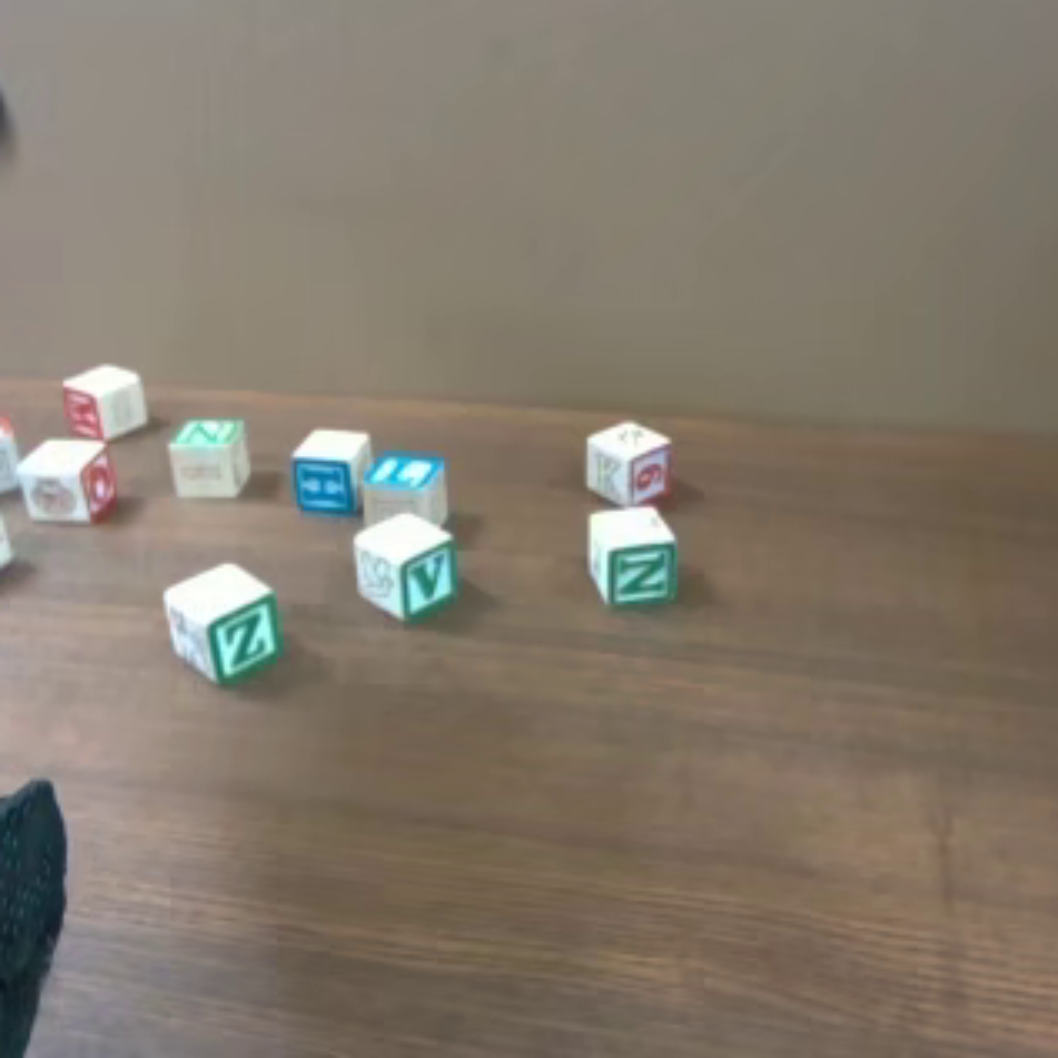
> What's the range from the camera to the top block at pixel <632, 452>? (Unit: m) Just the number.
0.526
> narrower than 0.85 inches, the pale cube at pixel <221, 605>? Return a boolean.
false
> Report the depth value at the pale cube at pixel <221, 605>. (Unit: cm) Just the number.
40.5
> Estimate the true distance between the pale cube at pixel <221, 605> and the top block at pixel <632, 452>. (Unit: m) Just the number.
0.207
